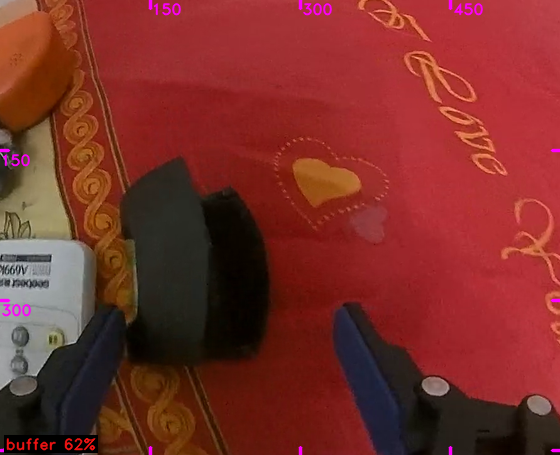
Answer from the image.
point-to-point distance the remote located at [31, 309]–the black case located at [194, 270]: 3.0 inches.
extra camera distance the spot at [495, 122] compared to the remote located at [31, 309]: 2.7 inches.
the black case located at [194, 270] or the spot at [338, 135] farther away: The spot at [338, 135].
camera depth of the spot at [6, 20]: 7.4 inches.
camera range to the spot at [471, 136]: 7.4 inches.
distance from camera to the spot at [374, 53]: 7.8 inches.
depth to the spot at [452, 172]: 7.0 inches.
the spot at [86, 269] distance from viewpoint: 5.2 inches.
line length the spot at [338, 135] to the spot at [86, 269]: 4.9 inches.
